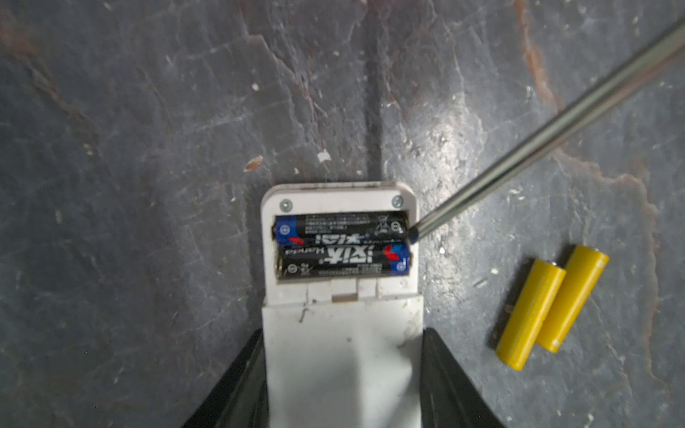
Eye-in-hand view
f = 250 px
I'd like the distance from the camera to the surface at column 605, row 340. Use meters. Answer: 0.118 m
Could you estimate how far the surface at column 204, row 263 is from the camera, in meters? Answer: 0.093 m
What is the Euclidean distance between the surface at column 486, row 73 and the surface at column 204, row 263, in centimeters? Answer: 12.5 cm
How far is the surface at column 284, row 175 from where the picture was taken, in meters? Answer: 0.091 m
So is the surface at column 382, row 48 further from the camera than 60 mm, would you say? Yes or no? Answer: yes
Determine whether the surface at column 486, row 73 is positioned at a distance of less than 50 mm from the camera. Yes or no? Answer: no
